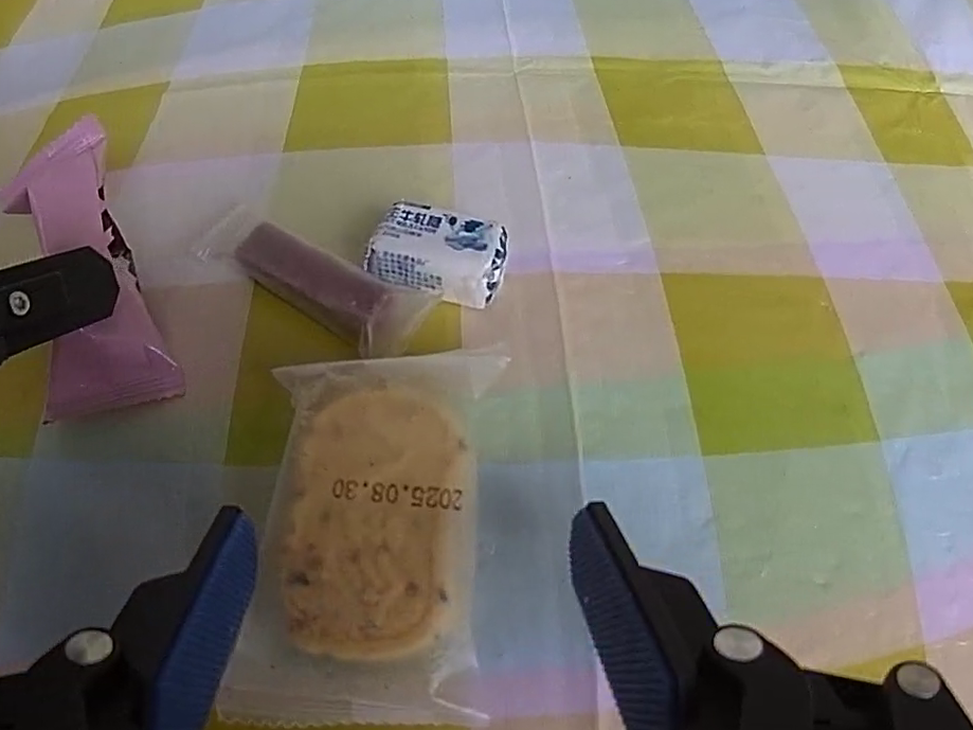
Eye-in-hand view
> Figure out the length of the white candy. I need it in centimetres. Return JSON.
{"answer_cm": 3.4}
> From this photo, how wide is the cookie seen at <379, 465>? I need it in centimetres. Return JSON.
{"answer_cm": 3.4}
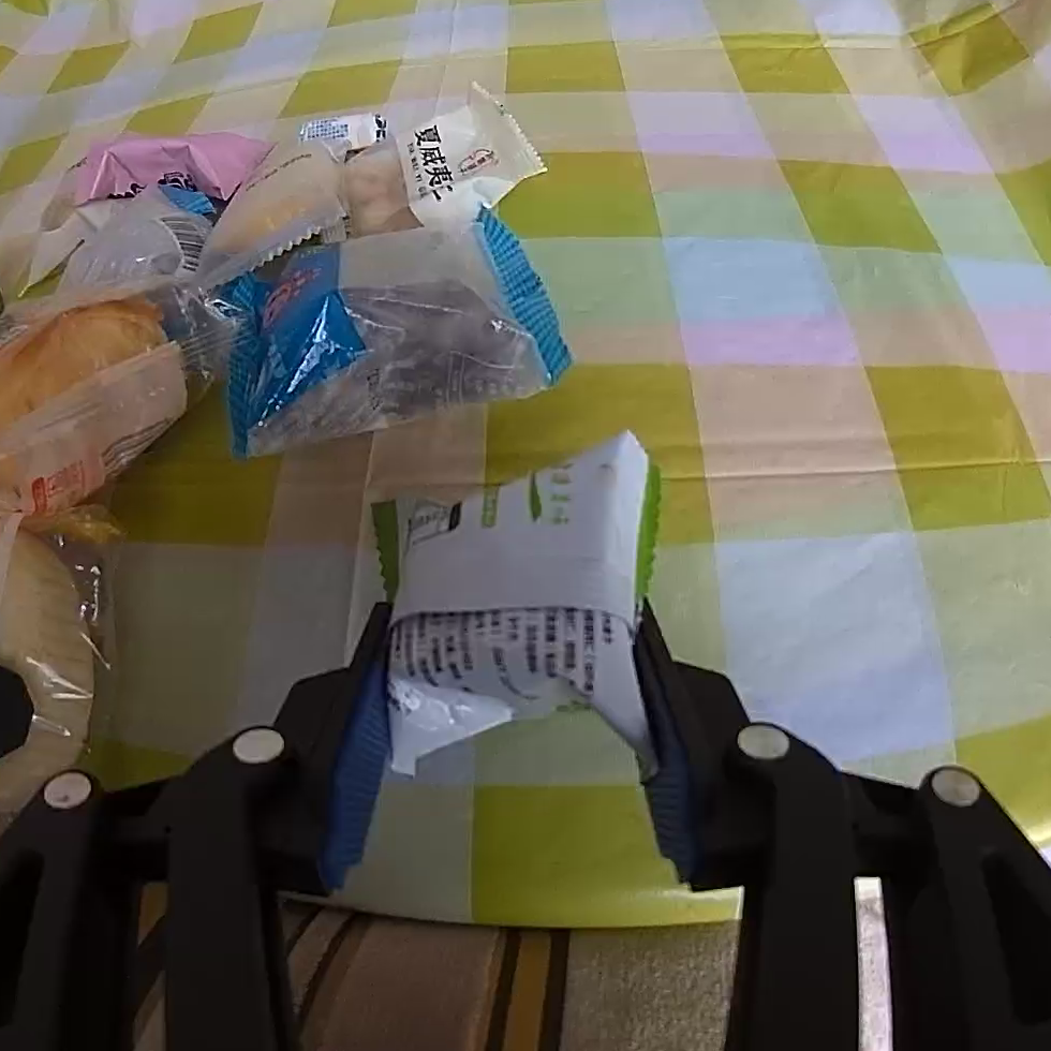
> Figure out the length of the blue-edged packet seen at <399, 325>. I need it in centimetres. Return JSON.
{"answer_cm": 8.0}
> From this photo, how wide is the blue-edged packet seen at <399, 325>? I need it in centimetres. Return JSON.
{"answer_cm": 5.0}
